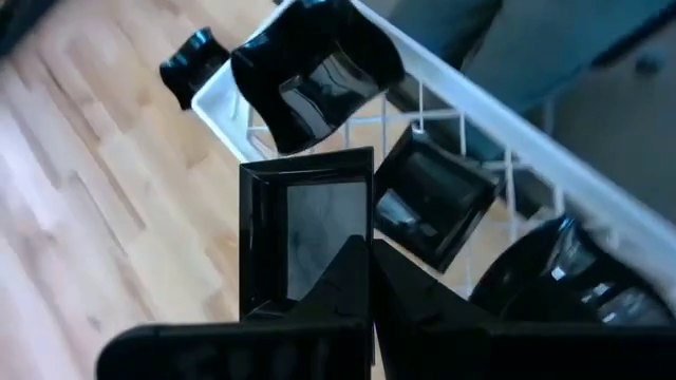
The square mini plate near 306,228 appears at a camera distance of 12.9 centimetres.
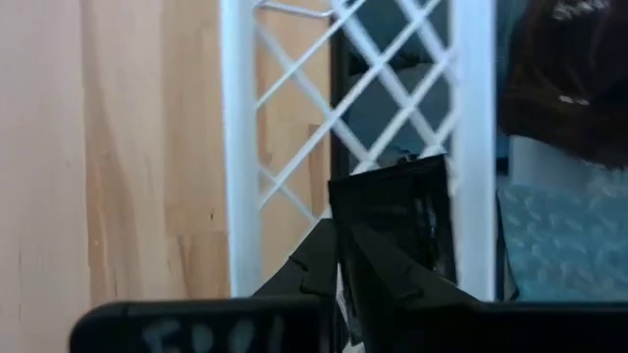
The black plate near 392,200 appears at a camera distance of 11.7 centimetres.
